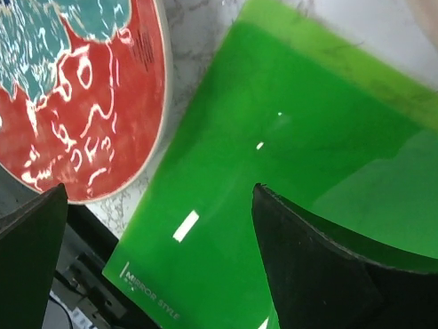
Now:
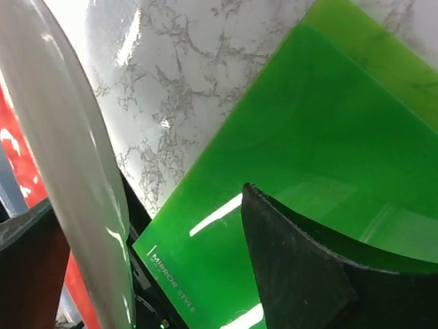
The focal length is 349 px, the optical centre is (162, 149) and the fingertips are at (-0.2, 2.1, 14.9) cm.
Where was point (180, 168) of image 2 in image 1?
[144, 174]
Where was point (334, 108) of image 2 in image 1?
[273, 81]
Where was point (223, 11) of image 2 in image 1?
[169, 23]
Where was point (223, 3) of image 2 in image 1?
[168, 17]
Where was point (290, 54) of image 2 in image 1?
[232, 46]
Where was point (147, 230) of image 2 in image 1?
[115, 252]
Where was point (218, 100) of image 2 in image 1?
[173, 100]
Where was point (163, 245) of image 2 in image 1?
[137, 260]
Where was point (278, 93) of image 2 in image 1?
[226, 81]
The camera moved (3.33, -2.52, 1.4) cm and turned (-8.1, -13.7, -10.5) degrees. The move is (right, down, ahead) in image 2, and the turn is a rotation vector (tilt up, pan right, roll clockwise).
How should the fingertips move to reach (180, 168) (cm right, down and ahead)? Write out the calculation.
Match in image 1: (144, 174)
Lens distortion: small
Without the rotation = (144, 174) rotated by (8.1, 13.7, 10.5) degrees = (228, 129)
Disparity in x = 228 - 180 = 48 px
Pixels from centre = 228 - 162 = 66 px
Depth = (focal length * move right - pixels from centre * move ahead) / disparity = (349 * 3.33 - 66 * 1.4) / 48 = (1162.17 - 92.4) / 48 = 1069.77 / 48 = 22.3 cm
Right of the camera = (x - centre x) * depth / focal length = (180 - 162) * 22.3 / 349 = 1.2 cm
Down from the camera = (y - centre y) * depth / focal length = (168 - 149) * 22.3 / 349 = 1.2 cm
From the fingertips = (right, down, depth) - fingertips = (1.2, 1.2, 22.3) - (-0.2, 2.1, 14.9) = (1.4, -0.9, 7.4) cm
If I closed now, would that point be between the fingertips? no
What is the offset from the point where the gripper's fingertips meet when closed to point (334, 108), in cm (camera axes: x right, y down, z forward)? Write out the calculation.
Match in image 1: (273, 81)
Lens distortion: small
Without the rotation = (273, 81) rotated by (8.1, 13.7, 10.5) degrees = (399, 50)
Disparity in x = 399 - 334 = 65 px
Pixels from centre = 399 - 162 = 237 px
Depth = (focal length * move right - pixels from centre * move ahead) / disparity = (349 * 3.33 - 237 * 1.4) / 65 = (1162.17 - 331.8) / 65 = 830.37 / 65 = 12.8 cm
Right of the camera = (x - centre x) * depth / focal length = (334 - 162) * 12.8 / 349 = 6.3 cm
Down from the camera = (y - centre y) * depth / focal length = (108 - 149) * 12.8 / 349 = -1.5 cm
From the fingertips = (right, down, depth) - fingertips = (6.3, -1.5, 12.8) - (-0.2, 2.1, 14.9) = (6.5, -3.6, -2.1) cm
If I closed now, would that point be between the fingertips? no
